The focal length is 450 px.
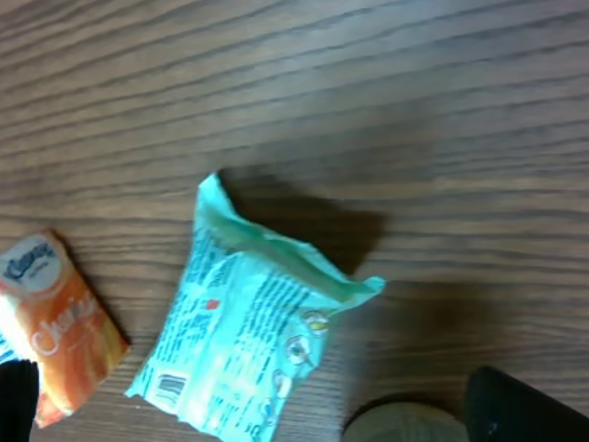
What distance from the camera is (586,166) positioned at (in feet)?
0.58

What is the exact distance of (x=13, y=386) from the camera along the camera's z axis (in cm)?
8.2

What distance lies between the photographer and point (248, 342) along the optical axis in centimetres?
19.1

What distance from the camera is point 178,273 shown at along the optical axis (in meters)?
0.21

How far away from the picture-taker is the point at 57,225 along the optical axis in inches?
8.49

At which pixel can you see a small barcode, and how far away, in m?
[169,388], 0.207 m

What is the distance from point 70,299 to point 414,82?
17.6 cm

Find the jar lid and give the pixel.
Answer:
(408, 439)

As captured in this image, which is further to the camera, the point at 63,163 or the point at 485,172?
the point at 63,163

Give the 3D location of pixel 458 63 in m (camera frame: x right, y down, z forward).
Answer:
(0.060, -0.058, 0.172)

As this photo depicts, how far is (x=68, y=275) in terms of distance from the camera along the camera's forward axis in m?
0.21

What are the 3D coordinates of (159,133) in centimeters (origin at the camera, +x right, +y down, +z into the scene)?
(-6.0, -3.9, 19.5)

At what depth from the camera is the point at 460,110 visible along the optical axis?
17.7cm

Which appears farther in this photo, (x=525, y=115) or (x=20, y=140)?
(x=20, y=140)

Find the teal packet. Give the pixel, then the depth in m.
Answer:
[255, 319], 0.189 m

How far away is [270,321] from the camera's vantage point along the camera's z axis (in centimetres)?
18.8

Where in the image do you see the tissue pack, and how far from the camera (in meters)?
(38, 326), 0.180 meters

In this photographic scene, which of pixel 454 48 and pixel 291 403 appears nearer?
pixel 454 48

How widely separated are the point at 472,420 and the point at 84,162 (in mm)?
187

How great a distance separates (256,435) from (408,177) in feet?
0.45

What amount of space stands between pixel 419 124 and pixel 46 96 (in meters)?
0.17
